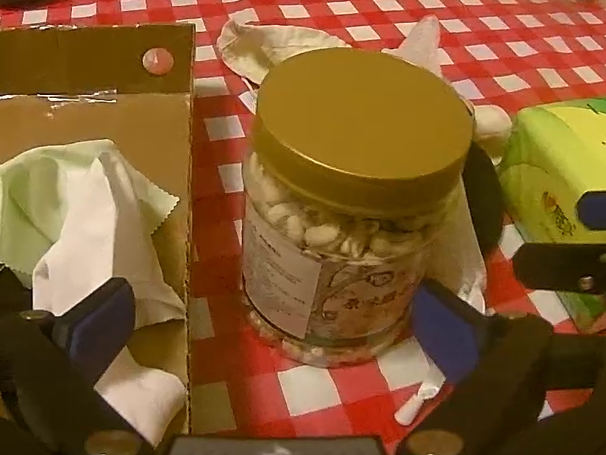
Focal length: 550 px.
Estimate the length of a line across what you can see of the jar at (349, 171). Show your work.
True size ≈ 15.9 cm
Opposite edges: (298, 360), (382, 53)
Size in pixels = √((382 - 298)² + (360 - 53)²) = 318 px
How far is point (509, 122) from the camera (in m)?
0.379
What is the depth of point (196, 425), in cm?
24.5
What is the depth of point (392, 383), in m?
0.267
